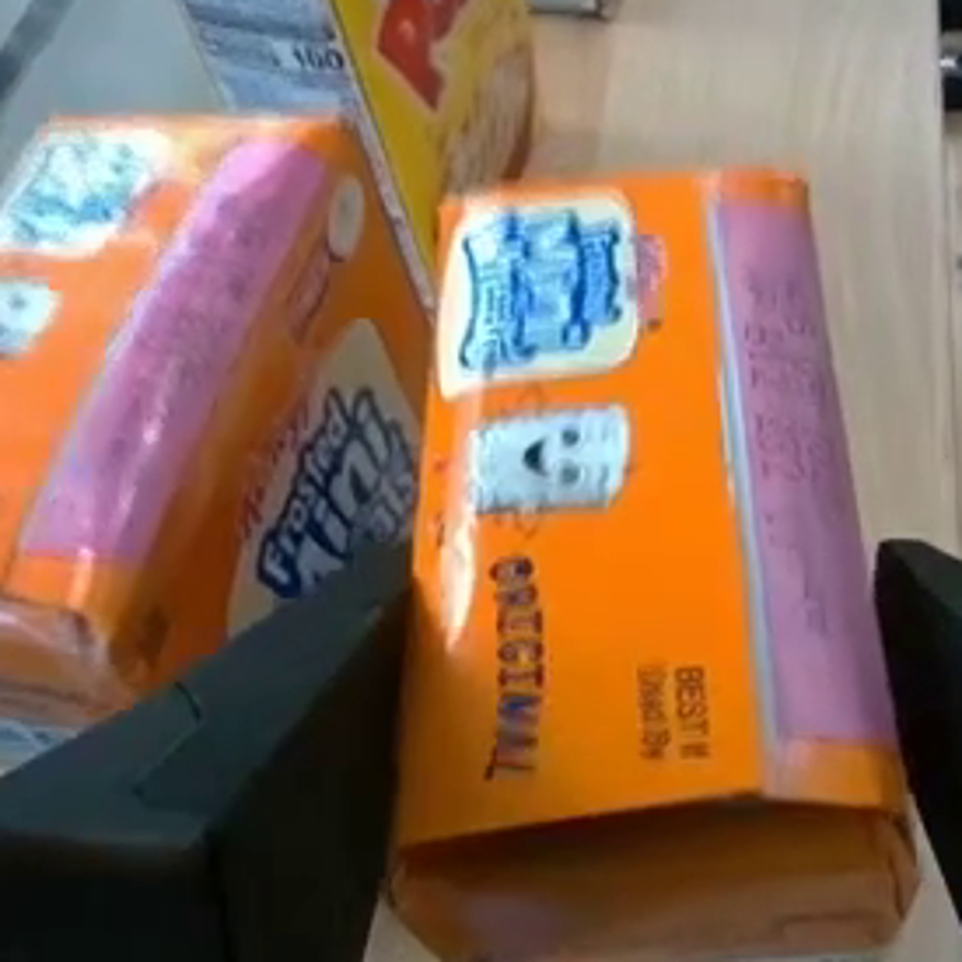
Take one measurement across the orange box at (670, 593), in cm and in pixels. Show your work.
True size ≈ 3.5 cm
Edges: (421, 597), (868, 591)
Apparent size = √((868 − 421)² + (597 − 591)²) = 447 px
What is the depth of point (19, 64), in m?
2.144
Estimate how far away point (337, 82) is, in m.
0.214
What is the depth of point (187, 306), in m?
0.117
